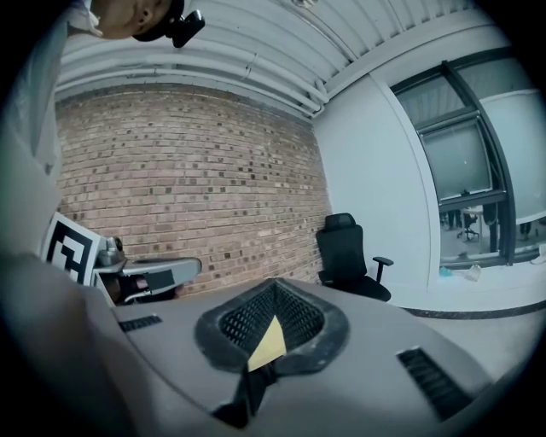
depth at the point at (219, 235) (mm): 838
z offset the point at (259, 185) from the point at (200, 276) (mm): 344
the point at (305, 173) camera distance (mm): 1422
